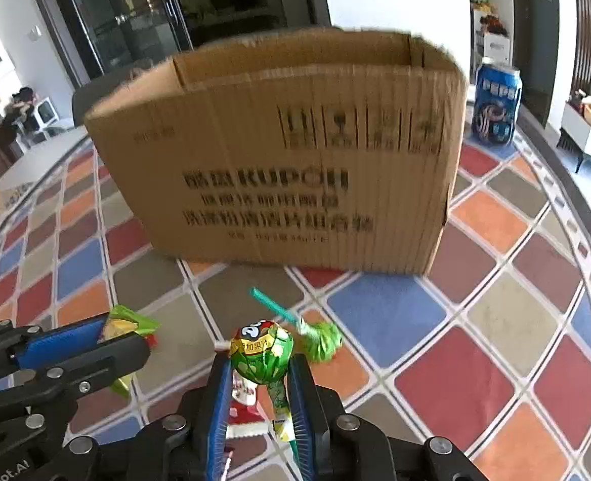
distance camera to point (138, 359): 12 centimeters
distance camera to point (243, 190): 19 centimeters
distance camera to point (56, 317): 24 centimeters
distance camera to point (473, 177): 30 centimeters
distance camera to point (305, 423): 7 centimeters
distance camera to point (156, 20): 234 centimeters
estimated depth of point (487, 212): 27 centimeters
